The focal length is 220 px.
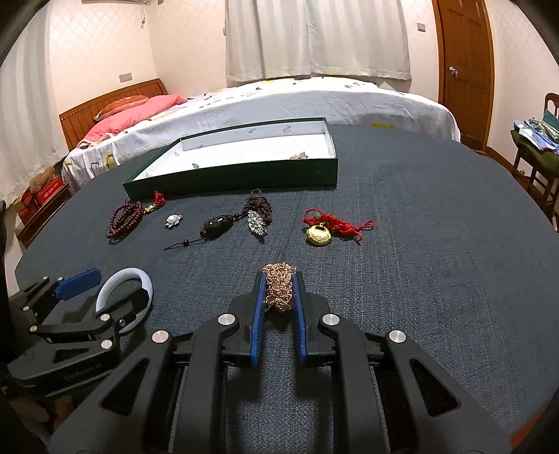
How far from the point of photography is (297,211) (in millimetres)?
217

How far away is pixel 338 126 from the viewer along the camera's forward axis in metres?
0.486

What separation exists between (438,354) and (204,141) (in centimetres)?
50.9

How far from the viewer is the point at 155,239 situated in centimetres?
21.3

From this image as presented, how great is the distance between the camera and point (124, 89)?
129.9cm

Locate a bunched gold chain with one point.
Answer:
(278, 288)

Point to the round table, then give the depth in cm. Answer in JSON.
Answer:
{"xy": [436, 244], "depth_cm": 15.5}

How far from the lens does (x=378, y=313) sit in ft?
0.399

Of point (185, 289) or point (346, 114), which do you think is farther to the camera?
point (346, 114)

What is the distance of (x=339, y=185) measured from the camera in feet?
0.804

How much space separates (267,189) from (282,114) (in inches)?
16.15

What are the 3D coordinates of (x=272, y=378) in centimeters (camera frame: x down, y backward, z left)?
(8.7, -10.1, 0.4)

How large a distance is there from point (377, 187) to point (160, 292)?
25.1cm

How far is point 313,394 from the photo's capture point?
0.090 m

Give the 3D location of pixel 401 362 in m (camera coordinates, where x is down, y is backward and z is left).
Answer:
(0.045, -0.051, -0.040)

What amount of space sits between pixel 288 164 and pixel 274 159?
0.098 m

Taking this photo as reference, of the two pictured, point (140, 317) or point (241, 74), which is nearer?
point (140, 317)

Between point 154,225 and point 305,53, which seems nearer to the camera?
point 154,225

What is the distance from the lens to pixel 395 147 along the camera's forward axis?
34.0 cm
